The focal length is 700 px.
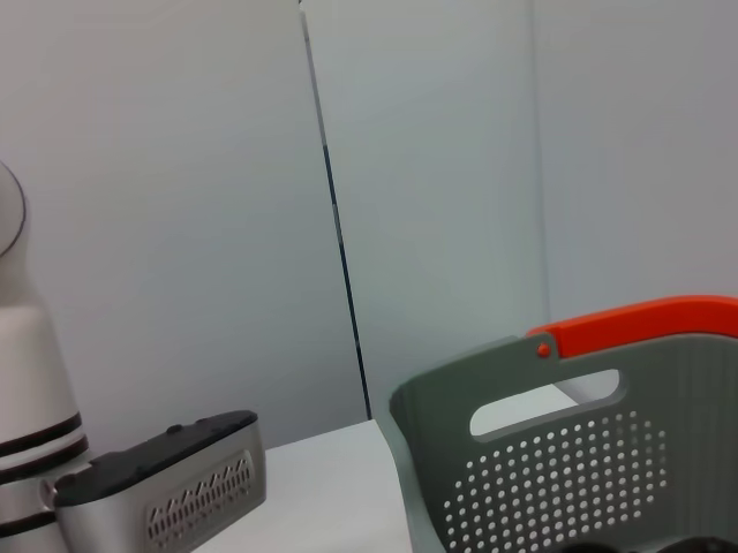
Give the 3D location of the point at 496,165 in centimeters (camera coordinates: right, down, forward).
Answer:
(13.0, -12.6, 75.6)

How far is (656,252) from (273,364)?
41.1 cm

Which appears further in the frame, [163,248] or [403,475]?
[163,248]

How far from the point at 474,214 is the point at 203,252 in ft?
0.96

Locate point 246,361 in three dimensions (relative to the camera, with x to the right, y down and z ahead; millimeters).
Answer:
(-142, 88, 768)

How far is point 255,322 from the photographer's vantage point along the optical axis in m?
0.76

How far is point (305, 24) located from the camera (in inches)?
26.14

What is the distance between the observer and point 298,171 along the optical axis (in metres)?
0.71

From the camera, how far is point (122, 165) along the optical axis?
2.191 ft

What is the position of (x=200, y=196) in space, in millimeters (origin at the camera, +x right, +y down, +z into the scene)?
(-174, -85, 696)

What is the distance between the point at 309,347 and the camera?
2.563 feet

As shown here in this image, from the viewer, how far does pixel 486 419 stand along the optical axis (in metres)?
0.71

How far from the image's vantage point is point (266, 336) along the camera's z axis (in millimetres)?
765

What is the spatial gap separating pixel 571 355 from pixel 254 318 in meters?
0.39

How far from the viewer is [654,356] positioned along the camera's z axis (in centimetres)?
48.1

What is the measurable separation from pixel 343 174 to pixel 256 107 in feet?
0.36

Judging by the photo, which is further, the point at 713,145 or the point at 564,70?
the point at 564,70

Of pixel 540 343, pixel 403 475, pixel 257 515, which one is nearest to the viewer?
pixel 403 475

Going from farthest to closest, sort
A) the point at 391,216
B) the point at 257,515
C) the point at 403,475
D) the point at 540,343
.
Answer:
the point at 391,216 > the point at 257,515 > the point at 540,343 > the point at 403,475

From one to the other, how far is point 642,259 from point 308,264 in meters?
0.33

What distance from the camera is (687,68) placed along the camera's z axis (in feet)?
1.74

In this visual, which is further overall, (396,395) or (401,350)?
(401,350)

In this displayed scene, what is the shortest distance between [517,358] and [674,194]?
0.765 feet
